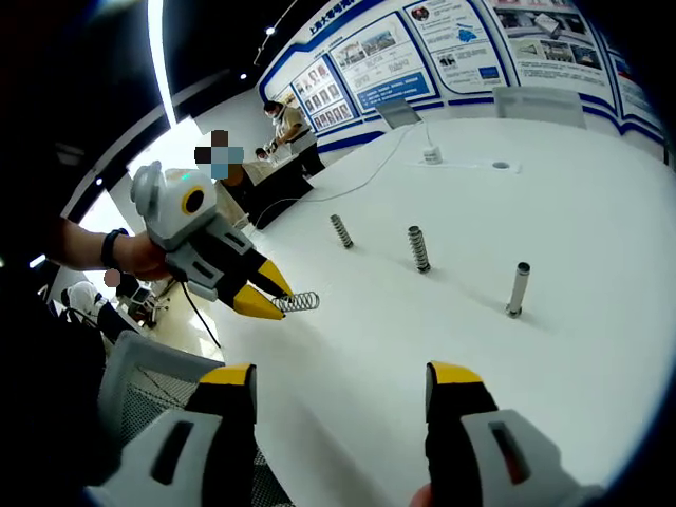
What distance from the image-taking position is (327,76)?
2.254 m

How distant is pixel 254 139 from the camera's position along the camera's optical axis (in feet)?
12.757

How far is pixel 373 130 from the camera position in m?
2.545

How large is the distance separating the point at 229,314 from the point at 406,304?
0.308 metres

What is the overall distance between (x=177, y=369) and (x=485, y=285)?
1.266 feet

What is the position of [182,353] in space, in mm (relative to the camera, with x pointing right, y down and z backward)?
(-223, 128, -230)

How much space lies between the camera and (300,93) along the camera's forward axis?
2.838 meters

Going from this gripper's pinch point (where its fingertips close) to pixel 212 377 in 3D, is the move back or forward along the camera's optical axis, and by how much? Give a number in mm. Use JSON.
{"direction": "back", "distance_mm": 45}

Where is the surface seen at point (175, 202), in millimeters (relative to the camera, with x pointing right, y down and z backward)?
(-139, -50, -143)

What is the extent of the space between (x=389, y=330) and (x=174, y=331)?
2948 mm

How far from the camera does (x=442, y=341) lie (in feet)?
0.577

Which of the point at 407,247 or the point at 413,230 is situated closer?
the point at 413,230

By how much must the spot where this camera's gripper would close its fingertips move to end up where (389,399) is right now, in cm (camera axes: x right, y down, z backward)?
(3.5, 5.4, -3.1)

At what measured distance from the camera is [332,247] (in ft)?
1.226

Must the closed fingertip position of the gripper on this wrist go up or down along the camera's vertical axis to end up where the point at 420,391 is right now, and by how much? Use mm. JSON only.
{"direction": "down", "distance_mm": 44}

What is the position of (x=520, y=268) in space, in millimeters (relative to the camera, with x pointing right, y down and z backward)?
(133, 5, -127)

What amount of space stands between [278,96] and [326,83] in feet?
4.887

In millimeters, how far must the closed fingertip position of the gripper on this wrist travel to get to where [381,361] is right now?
77

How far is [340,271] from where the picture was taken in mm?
314

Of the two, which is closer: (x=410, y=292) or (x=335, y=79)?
(x=410, y=292)

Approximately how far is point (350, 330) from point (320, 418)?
3.96 inches

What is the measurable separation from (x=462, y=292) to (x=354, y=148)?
3.339 metres

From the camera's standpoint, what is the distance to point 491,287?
18.8cm

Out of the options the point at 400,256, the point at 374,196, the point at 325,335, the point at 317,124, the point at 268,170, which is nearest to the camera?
the point at 325,335

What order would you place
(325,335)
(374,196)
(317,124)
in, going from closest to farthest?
(325,335)
(374,196)
(317,124)

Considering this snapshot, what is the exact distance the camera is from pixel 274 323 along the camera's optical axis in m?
0.292

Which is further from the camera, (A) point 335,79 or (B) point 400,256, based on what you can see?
(A) point 335,79
